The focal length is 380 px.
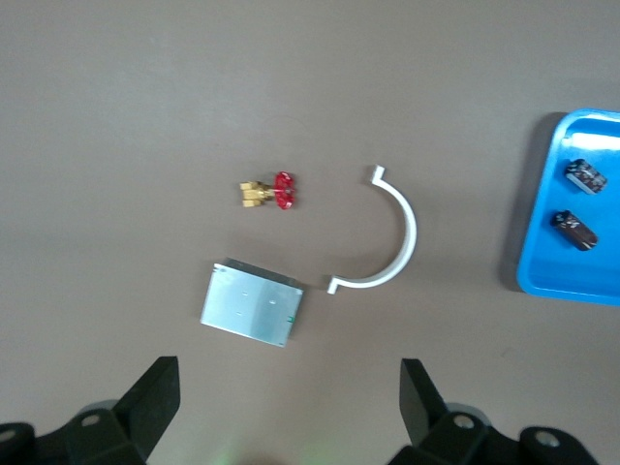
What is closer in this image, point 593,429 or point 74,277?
point 74,277

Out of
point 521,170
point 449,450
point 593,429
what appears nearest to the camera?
point 449,450

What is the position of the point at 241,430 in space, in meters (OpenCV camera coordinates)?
(-0.122, 0.333, 0.640)

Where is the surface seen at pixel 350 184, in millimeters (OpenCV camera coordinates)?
(53, -75, 542)

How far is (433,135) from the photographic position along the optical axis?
525 mm

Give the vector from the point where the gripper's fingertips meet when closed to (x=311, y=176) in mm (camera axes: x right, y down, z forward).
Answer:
(8, -148, 376)

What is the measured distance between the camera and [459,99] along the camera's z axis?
0.513 m

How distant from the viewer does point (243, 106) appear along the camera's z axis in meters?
0.520

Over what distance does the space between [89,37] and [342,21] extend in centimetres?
34.1

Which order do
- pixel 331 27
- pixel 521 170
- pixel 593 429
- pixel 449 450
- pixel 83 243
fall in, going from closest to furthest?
pixel 449 450, pixel 331 27, pixel 521 170, pixel 83 243, pixel 593 429

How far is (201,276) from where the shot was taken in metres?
0.578

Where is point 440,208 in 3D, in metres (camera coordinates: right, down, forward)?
(0.186, -0.041, 0.548)

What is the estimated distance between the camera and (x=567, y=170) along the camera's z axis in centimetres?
51.8

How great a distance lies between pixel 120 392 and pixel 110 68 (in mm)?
510

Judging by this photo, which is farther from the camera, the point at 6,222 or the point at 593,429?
the point at 593,429

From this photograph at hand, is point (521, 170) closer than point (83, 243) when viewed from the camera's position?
Yes

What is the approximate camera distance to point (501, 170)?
0.534 m

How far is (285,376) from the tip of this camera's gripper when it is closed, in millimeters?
482

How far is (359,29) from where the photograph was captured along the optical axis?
495 millimetres

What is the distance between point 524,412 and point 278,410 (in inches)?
16.20

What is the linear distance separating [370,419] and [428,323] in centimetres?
19.7

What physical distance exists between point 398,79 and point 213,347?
490 mm

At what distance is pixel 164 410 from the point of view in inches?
5.36

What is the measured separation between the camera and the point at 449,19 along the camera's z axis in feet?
1.611

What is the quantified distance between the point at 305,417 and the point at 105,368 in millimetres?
344

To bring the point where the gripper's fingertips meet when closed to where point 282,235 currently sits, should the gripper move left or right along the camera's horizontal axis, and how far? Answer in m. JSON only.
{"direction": "left", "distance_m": 0.035}

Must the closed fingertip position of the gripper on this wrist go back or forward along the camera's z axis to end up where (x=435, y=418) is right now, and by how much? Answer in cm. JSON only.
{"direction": "back", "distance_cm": 5.1}
